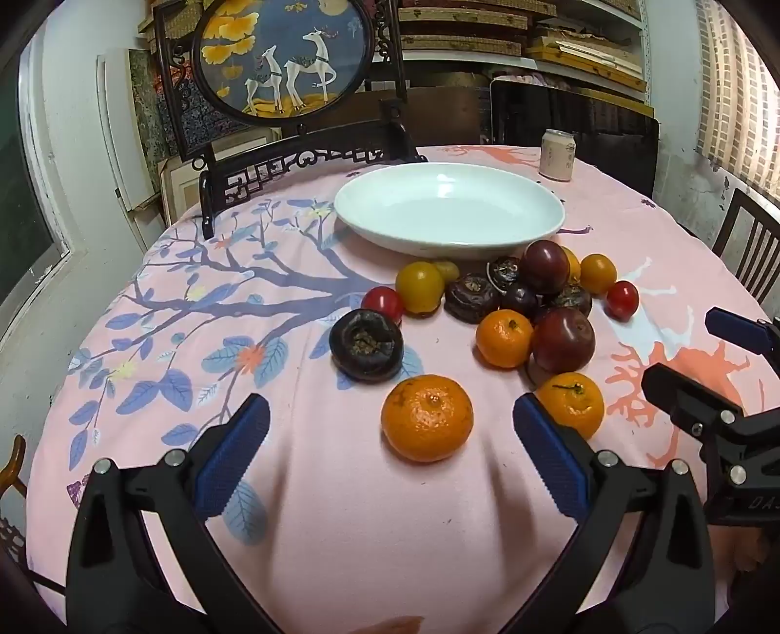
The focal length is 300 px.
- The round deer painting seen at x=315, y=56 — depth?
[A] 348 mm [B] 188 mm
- A
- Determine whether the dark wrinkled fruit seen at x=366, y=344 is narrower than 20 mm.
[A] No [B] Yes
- A
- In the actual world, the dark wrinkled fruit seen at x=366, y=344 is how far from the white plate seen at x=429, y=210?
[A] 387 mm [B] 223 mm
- B
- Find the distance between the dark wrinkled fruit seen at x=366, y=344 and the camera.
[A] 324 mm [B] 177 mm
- B
